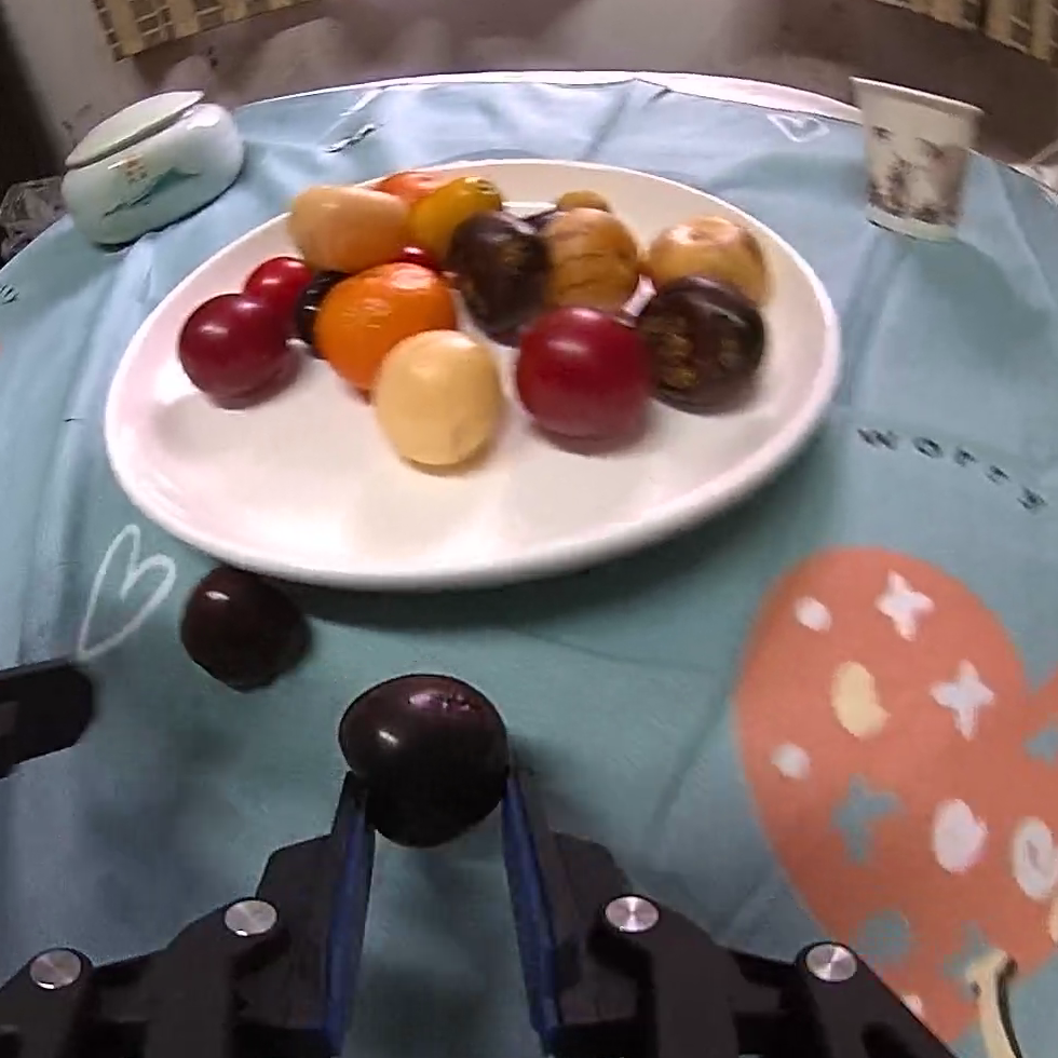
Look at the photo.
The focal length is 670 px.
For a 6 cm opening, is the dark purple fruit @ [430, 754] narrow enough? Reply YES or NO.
YES.
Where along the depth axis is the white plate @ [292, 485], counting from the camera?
~20.0 cm.
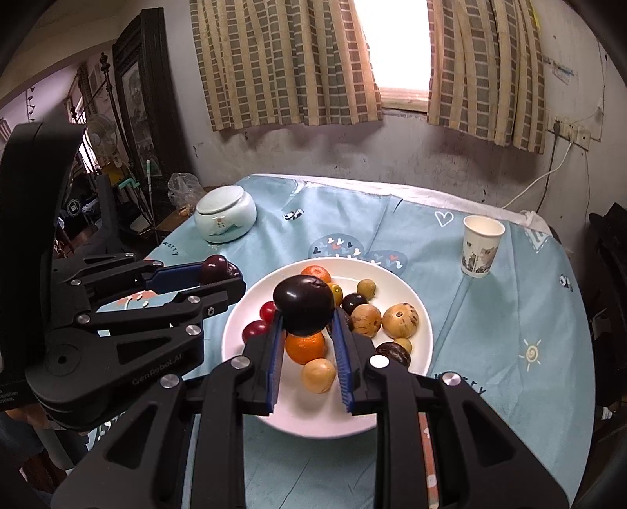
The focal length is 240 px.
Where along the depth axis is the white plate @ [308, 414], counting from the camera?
~21.7 cm.
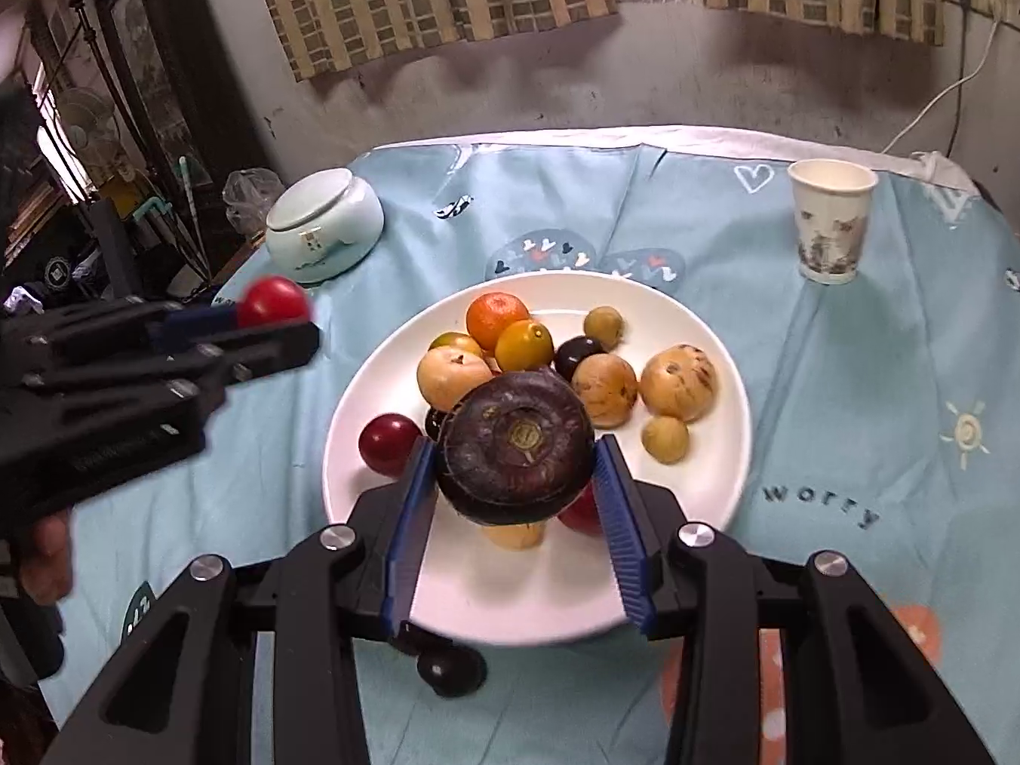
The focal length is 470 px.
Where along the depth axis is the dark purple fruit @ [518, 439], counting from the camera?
~11.1 cm.
